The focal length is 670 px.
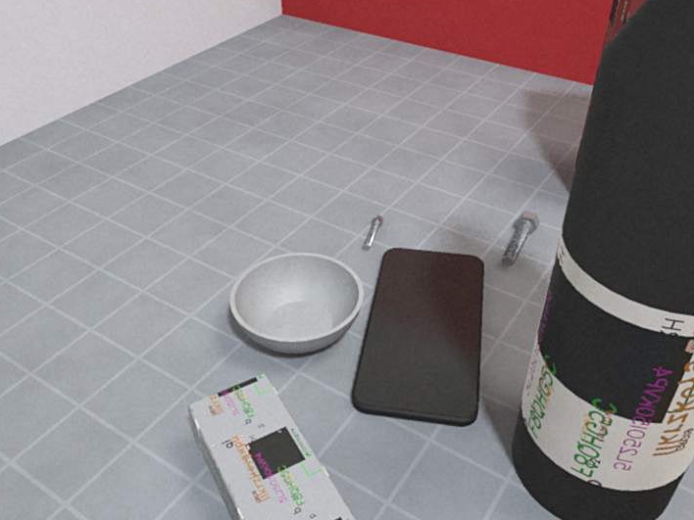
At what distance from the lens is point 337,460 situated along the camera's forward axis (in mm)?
382

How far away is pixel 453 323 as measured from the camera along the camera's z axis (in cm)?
45.6

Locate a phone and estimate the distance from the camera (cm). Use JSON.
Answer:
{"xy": [423, 339], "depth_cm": 44.4}

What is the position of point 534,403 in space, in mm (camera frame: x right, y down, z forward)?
(94, 72, 334)

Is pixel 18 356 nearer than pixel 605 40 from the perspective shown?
Yes

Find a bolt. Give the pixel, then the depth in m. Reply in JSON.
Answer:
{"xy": [372, 231], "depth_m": 0.540}

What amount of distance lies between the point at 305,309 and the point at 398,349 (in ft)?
0.251

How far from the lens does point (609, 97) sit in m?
0.234

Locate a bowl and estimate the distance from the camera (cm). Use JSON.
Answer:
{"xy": [297, 302], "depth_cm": 48.1}

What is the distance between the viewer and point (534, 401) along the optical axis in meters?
0.334

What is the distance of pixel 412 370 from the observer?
423 millimetres

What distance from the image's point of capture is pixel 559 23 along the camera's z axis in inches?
29.56

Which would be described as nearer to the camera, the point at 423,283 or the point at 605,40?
the point at 423,283

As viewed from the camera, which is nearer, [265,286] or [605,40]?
[265,286]

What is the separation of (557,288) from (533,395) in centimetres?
6.9

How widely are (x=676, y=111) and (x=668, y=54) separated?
1.9cm

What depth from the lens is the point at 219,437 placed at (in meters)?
0.351

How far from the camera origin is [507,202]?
1.916 ft

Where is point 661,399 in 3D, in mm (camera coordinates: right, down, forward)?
(131, 58, 278)

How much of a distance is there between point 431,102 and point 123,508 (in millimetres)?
532
